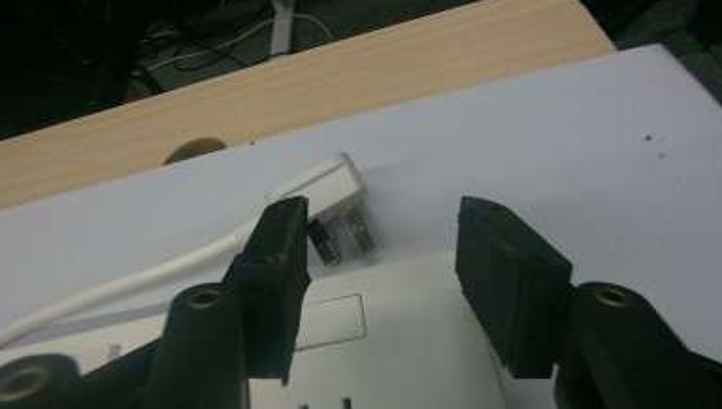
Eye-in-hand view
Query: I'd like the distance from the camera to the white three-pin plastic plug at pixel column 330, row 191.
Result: 14.5 cm
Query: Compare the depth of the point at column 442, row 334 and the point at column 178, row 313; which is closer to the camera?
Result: the point at column 178, row 313
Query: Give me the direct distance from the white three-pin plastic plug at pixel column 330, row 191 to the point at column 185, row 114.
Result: 18.7 cm
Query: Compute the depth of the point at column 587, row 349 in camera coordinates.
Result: 6.1 cm
